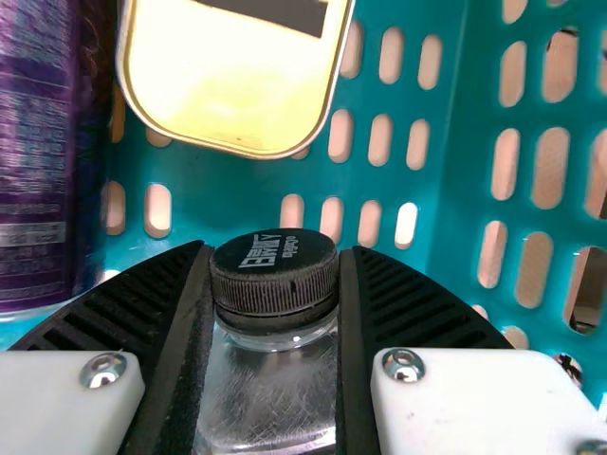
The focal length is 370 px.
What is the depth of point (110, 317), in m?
0.087
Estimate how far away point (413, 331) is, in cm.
8.3
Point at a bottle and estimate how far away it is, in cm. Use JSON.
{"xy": [291, 293], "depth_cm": 10.3}
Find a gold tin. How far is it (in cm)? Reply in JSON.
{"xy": [239, 82], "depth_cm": 9.8}
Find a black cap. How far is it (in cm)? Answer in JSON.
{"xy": [272, 275], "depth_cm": 10.2}
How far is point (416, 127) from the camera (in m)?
0.172
